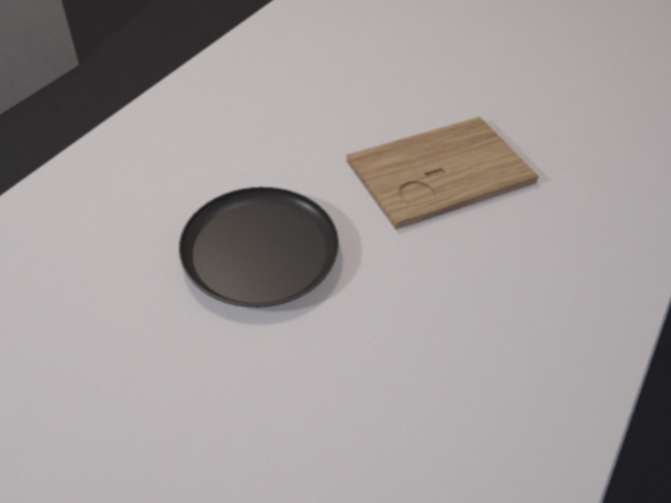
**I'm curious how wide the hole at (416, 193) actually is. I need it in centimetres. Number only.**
3.5

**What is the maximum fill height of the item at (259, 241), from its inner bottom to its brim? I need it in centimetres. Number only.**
1.1

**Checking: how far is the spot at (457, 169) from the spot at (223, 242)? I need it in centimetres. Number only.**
24.2

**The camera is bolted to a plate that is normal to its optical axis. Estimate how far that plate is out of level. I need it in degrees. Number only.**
41

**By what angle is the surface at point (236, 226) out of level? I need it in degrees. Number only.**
0

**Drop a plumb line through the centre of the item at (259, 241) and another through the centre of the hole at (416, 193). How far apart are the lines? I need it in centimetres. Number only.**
16.1

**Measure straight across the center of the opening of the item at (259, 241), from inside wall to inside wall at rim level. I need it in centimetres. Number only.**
13.7

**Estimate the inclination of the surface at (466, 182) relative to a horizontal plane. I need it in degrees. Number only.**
0

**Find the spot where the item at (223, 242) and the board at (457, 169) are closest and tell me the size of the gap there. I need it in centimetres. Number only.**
5.5

